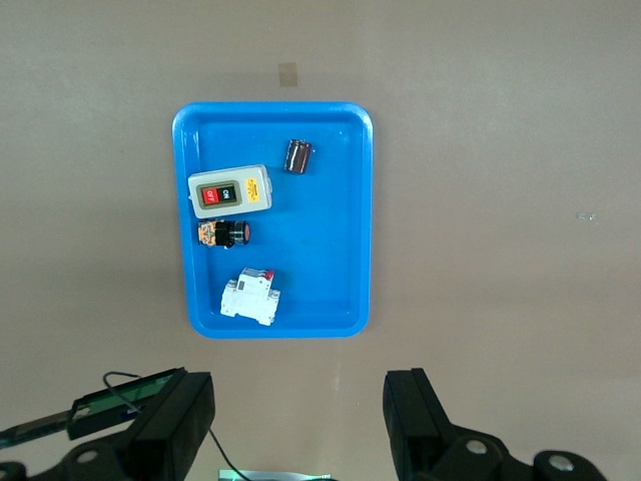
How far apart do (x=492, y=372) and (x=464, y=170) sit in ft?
1.09

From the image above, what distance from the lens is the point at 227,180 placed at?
1.630 feet

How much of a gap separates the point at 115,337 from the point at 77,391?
12.1 cm

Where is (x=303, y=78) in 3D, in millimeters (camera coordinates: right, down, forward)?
(-26, -222, 518)

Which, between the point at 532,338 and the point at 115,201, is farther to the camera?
the point at 532,338

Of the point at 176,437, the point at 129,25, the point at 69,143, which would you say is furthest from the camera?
the point at 69,143

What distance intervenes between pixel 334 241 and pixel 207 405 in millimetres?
432

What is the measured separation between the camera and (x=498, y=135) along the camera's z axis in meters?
0.54

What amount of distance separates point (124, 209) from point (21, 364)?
0.31 m

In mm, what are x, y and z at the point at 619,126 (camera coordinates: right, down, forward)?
(415, -166, 540)

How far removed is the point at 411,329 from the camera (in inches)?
23.92

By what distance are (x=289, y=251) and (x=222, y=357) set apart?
205mm

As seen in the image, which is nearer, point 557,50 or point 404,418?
point 404,418

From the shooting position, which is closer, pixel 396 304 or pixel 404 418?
pixel 404 418

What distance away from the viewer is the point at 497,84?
1.719 feet

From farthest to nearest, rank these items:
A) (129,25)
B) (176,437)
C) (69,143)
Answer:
(69,143)
(129,25)
(176,437)

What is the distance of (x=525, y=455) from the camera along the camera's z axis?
2.194 feet

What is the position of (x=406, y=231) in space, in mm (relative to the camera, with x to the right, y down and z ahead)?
(121, -19, 570)

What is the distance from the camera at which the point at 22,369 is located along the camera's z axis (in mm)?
612

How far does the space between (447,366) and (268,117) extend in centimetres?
46.8

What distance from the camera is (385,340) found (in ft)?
2.00

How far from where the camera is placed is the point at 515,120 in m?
0.54

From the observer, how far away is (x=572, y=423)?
2.148ft
